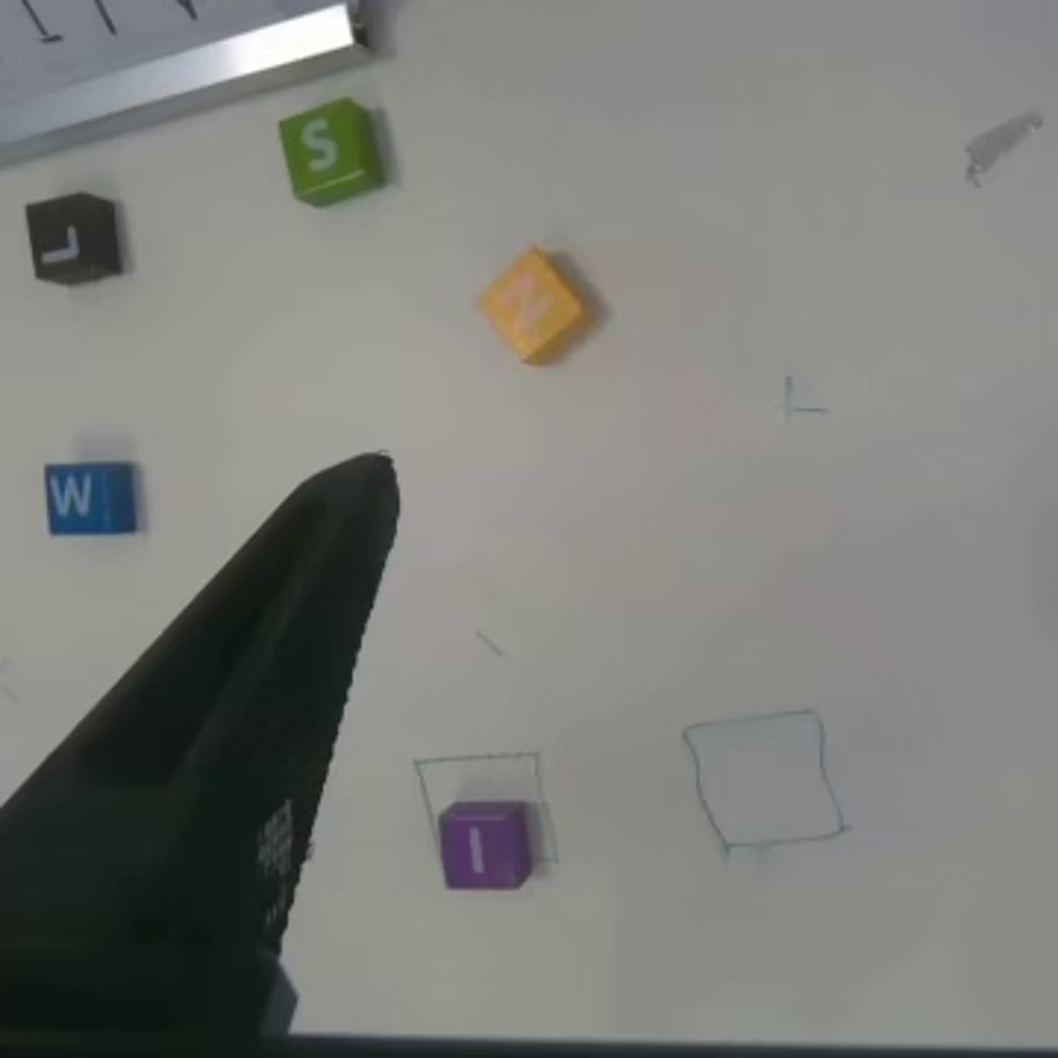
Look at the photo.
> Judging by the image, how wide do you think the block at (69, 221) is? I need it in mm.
33 mm
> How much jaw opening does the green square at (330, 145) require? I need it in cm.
3.2 cm
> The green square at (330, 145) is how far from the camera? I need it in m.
0.345 m
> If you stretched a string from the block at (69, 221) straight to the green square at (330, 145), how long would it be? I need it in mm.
117 mm
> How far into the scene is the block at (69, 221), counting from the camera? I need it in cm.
37.1 cm
